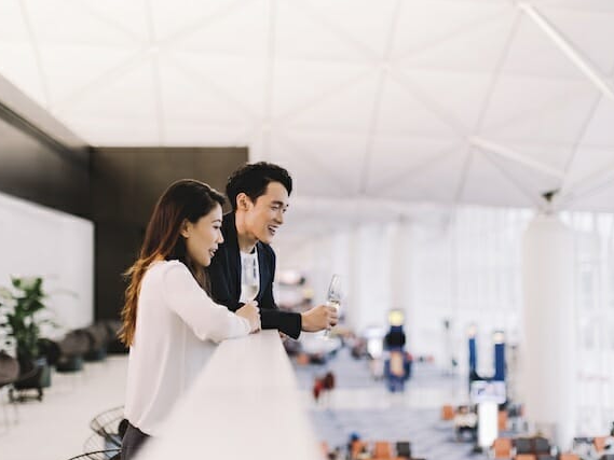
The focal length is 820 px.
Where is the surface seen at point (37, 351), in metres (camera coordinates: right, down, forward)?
(-5.08, 2.29, 15.31)

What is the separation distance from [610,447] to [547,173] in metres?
8.65

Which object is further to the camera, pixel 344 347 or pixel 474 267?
pixel 344 347

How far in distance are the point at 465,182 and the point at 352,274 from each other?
39337 mm

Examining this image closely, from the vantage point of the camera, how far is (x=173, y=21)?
69.6 feet

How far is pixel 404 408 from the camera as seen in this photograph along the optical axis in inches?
1454

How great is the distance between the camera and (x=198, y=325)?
3369 millimetres

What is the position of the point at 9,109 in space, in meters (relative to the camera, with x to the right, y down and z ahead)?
(-5.52, -2.24, 15.09)

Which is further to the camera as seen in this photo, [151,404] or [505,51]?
[505,51]

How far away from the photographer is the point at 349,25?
70.6 ft

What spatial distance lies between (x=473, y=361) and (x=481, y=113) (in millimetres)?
16872

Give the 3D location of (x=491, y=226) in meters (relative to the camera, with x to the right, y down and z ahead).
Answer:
(9.27, -0.16, 41.27)

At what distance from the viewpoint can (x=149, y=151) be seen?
20.2m

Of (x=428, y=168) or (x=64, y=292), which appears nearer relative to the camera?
(x=64, y=292)

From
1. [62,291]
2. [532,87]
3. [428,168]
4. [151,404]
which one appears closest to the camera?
[151,404]

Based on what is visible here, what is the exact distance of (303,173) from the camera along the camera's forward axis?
91.4ft

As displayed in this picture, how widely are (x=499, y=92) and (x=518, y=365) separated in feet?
60.8

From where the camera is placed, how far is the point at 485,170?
88.9 feet

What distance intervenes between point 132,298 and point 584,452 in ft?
82.3

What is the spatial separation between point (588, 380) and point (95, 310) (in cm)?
1922

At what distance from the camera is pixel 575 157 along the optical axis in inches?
1002

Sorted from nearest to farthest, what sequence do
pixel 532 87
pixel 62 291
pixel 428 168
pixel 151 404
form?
pixel 151 404 → pixel 62 291 → pixel 532 87 → pixel 428 168

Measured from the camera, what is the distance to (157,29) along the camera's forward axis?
21.5 metres
